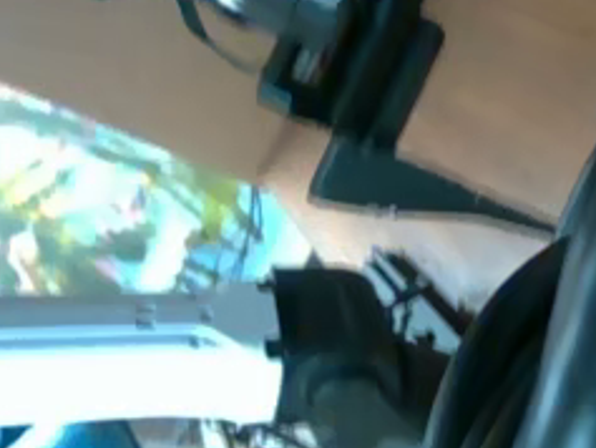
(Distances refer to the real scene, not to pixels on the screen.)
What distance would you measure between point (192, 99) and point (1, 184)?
5.712 ft

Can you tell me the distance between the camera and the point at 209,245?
2.79 meters

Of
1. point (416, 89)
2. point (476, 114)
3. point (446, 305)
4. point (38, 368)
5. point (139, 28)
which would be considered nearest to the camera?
point (416, 89)

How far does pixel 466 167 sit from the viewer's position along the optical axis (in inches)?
25.88

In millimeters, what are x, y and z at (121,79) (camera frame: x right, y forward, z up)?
(-185, 961, 159)

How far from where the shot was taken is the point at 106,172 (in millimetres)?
2647

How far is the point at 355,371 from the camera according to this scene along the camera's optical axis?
437 mm

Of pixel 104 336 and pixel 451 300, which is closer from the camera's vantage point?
pixel 104 336

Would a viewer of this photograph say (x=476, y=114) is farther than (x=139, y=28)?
No

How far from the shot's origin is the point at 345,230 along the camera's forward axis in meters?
0.80

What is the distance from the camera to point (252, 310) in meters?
0.46

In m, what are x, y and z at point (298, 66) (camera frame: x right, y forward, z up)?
(0.001, 0.252, 0.047)

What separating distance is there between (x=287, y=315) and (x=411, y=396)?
0.08 m

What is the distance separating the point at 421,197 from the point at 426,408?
24.6 cm

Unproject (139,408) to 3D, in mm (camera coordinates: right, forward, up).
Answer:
(-76, 441, -93)

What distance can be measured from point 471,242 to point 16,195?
2188 mm

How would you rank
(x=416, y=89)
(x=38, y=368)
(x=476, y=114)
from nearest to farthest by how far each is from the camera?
(x=416, y=89)
(x=38, y=368)
(x=476, y=114)

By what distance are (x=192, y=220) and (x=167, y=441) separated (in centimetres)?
82.8

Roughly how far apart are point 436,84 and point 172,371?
413 mm

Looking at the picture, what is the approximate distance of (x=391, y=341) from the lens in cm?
46.1

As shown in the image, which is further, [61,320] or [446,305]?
[446,305]

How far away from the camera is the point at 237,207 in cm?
277.2

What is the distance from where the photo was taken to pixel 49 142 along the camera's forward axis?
8.462ft
